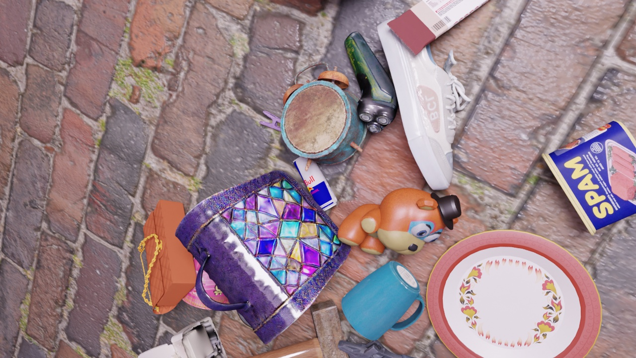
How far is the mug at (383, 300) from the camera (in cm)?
70.5
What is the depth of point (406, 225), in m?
0.608
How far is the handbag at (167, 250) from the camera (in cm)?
81.8
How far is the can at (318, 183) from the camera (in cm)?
73.2
